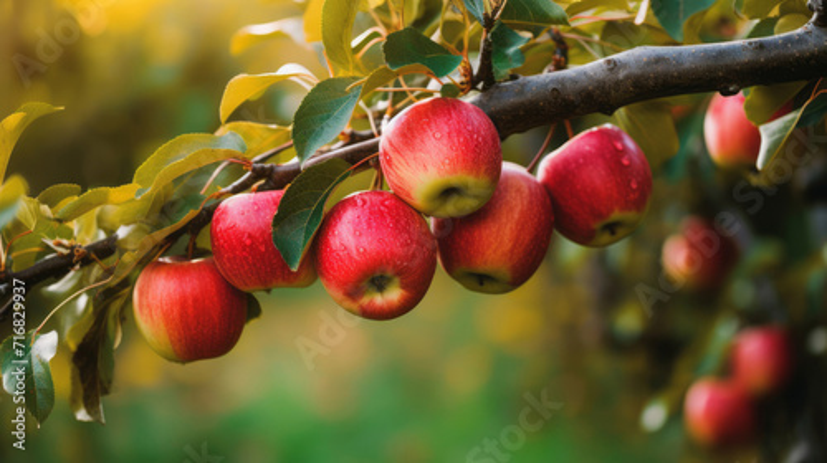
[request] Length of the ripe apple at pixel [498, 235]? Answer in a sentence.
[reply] The longest measurement of the ripe apple at pixel [498, 235] is around 8.0 centimetres.
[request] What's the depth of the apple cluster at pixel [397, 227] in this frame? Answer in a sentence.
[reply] The camera's distance to the apple cluster at pixel [397, 227] comes out to 65.4 centimetres.
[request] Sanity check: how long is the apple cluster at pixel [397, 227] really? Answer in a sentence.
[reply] In the real world, the longest dimension of the apple cluster at pixel [397, 227] is about 32.4 centimetres.
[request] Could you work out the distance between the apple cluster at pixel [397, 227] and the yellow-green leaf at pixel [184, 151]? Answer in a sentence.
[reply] The real-world distance between the apple cluster at pixel [397, 227] and the yellow-green leaf at pixel [184, 151] is approximately 13.9 centimetres.
